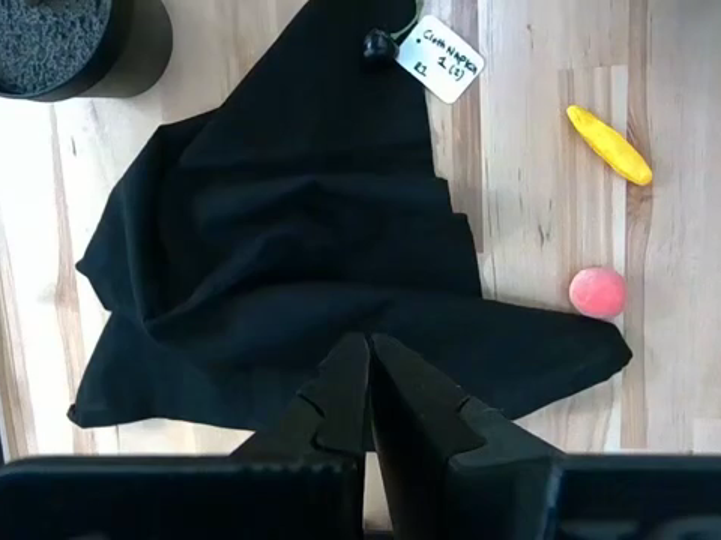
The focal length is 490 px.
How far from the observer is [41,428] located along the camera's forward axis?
39.5 centimetres

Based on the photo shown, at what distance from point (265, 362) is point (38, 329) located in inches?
8.14

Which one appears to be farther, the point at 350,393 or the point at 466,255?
the point at 466,255

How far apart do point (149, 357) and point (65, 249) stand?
11.3 cm

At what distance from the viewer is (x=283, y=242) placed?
1.049 feet

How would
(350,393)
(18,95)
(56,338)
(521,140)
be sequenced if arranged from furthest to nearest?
(56,338) → (521,140) → (18,95) → (350,393)

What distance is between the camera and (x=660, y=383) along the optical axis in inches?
13.09

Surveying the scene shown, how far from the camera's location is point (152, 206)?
32.1 cm

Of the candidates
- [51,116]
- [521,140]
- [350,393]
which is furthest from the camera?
[51,116]

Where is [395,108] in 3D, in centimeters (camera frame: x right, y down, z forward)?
(2.3, -10.7, 32.4)

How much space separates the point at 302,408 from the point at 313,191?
24.7 cm

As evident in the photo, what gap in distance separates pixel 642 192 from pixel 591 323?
0.291 ft

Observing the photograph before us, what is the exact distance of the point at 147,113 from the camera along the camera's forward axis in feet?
1.144

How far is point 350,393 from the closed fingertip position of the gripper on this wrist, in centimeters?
3.5

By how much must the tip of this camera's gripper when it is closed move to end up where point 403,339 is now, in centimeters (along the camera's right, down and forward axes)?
(2.4, 2.6, 21.4)

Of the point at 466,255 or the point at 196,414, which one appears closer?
the point at 466,255

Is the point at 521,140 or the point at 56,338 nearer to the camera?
the point at 521,140

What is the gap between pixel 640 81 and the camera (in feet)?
1.016

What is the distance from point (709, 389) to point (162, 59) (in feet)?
1.414

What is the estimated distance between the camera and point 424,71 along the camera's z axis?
32.0 centimetres

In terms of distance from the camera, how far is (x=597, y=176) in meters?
0.320

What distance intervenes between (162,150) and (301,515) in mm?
339

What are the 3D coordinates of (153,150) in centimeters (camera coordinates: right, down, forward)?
(-14.2, -8.2, 32.6)

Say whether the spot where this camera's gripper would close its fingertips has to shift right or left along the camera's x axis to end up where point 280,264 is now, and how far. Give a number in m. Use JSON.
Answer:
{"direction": "left", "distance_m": 0.057}

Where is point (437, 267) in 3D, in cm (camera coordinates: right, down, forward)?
(5.1, -0.1, 32.9)

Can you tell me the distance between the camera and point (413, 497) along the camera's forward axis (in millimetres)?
73

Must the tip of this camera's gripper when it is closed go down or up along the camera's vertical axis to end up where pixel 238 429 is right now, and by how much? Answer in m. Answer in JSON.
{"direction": "down", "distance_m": 0.105}
